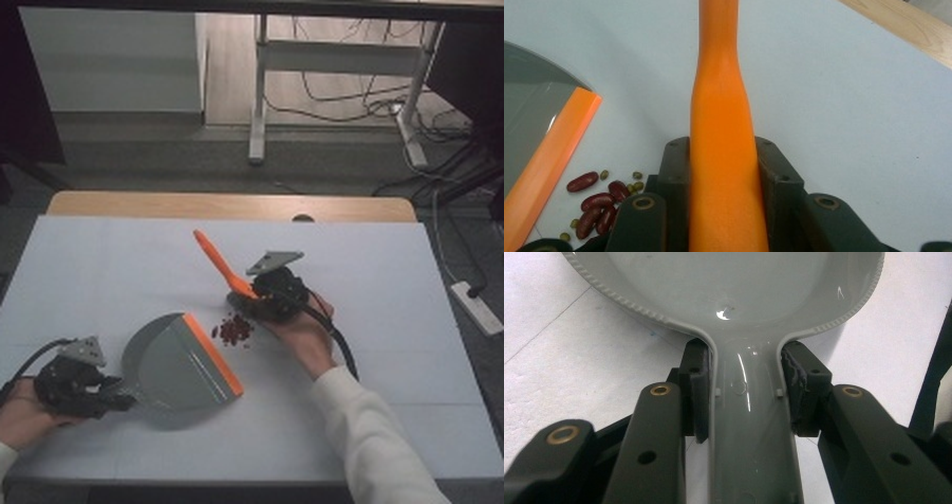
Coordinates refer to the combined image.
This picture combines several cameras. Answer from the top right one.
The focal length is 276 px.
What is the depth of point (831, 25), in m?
0.234
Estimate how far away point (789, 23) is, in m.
0.230
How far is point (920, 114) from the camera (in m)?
0.192
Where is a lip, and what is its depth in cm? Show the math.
Location: (533, 195)
Opposite edges: (512, 189), (541, 209)
Apparent size = √((541 - 512)² + (209 - 189)²) = 35 px
Physical size ≈ 1.9 cm
Distance from the camera = focal length × physical size / apparent size = 276 × 1.9 / 35 = 15.0 cm
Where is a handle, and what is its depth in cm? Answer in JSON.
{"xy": [723, 150], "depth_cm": 9.0}
